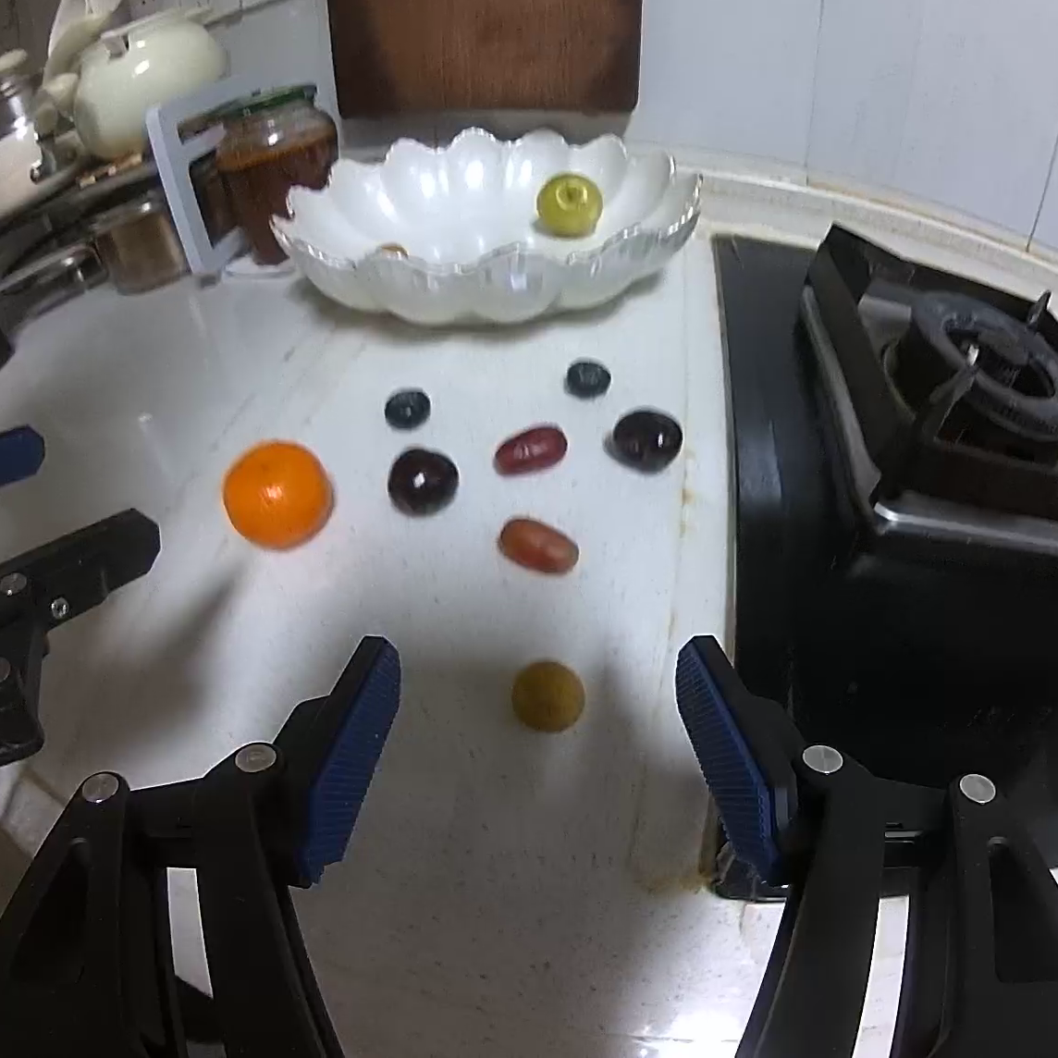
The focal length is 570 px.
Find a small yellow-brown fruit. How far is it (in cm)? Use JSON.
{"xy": [547, 695], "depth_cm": 16.1}
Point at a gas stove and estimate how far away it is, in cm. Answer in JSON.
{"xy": [983, 430], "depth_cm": 20.8}
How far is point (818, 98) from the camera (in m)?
0.349
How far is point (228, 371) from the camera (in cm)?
31.4
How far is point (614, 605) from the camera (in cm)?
20.0
